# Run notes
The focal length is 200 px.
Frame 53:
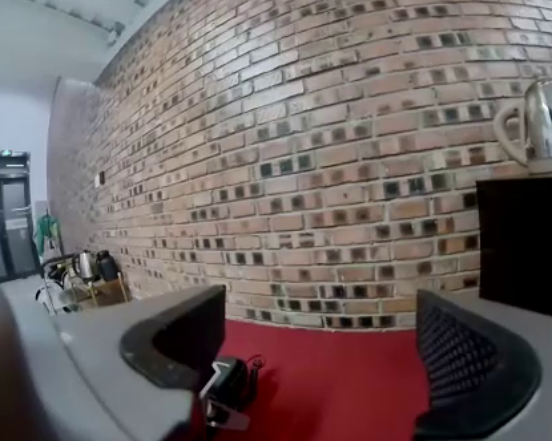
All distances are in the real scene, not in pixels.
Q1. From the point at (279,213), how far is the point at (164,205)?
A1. 63.3 cm

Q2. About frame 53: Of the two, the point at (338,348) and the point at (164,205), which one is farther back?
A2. I think the point at (164,205).

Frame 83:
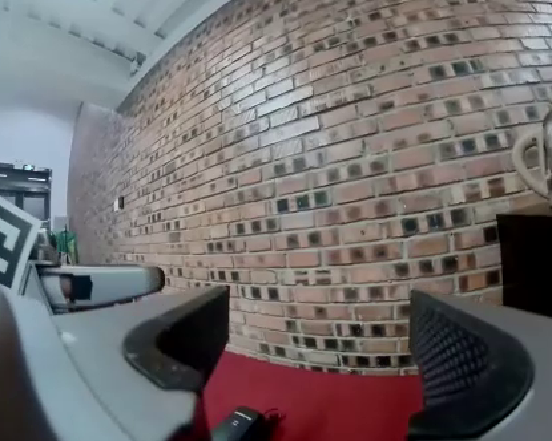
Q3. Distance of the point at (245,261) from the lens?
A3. Around 75.9 cm.

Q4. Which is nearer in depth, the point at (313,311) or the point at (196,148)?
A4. The point at (313,311) is nearer the lens.

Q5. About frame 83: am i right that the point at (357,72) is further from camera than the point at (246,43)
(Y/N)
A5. N

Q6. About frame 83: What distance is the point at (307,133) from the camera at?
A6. About 59.3 cm from the camera.

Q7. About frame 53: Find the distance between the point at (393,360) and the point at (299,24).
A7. They're about 96.7 cm apart.

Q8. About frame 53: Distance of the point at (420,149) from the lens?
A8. Around 41.7 cm.

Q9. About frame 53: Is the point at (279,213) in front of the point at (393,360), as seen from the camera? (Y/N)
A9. N

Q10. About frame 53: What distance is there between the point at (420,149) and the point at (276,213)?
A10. Around 47.2 cm.

